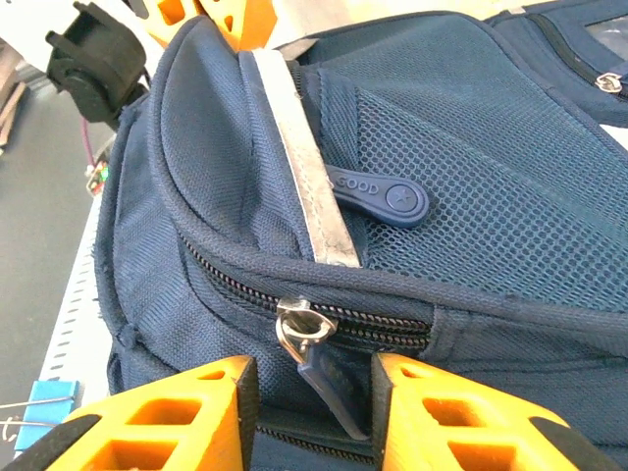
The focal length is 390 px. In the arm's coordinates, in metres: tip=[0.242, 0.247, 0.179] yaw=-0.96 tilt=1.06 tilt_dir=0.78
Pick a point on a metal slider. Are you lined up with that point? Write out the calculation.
Metal slider: at (299, 324)
Going straight down, the gripper lands at: (314, 372)
Offset right in the image ≈ 0.000 m
Offset up in the image ≈ 0.009 m
Image right, in the arm's axes = (cos(yaw), sin(yaw)) = (cos(-0.96), sin(-0.96)) = (0.574, -0.819)
Image up, in the arm's axes = (-sin(yaw), cos(yaw)) = (0.819, 0.574)
Move = offset right × image right + offset up × image up = 0.000 × (0.574, -0.819) + 0.009 × (0.819, 0.574) = (0.007, 0.005) m
New position = tip + move = (0.242, 0.247) + (0.007, 0.005) = (0.249, 0.252) m
Length of the move = √(0.007² + 0.005²) = 0.009 m
Lined up (within 0.02 m)? 0.009 < 0.02, so yes
